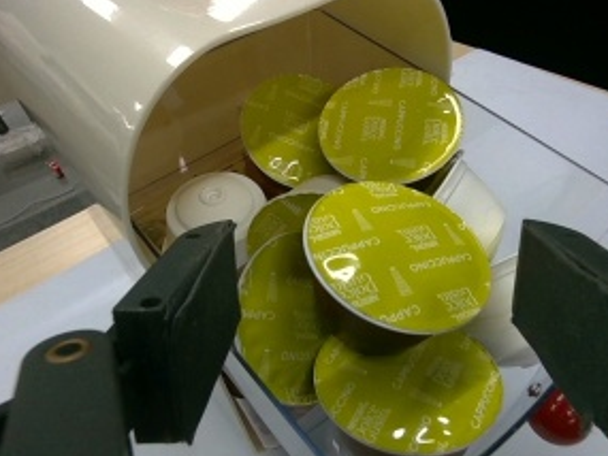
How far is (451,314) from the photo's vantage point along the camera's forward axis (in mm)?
113

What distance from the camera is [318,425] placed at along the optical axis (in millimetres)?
140

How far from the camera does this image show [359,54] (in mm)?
195

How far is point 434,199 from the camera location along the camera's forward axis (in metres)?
0.142

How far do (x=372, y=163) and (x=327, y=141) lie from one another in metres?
0.020

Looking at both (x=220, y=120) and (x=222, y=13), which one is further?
(x=220, y=120)

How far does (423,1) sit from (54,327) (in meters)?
0.311

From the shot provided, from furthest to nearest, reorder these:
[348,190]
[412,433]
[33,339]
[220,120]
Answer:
[33,339] → [220,120] → [348,190] → [412,433]

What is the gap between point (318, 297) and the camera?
13.3cm

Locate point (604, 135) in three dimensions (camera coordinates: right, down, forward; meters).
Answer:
(0.270, -0.083, 0.391)

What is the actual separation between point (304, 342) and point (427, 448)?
0.046 metres

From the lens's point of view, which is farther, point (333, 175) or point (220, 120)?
point (220, 120)

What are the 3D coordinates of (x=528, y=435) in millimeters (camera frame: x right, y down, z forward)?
(116, 107, 231)

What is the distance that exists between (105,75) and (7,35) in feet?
0.304

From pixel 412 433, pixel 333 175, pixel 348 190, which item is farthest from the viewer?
pixel 333 175

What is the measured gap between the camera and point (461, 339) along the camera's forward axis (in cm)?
13.9

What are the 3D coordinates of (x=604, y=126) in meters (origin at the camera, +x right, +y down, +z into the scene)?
(0.276, -0.093, 0.399)

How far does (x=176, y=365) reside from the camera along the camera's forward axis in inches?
2.74

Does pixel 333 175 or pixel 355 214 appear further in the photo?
pixel 333 175

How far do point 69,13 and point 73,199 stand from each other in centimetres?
159.8

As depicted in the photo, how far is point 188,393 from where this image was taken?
7.4cm

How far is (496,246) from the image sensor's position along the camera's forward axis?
0.160 m

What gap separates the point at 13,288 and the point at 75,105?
12.44 inches
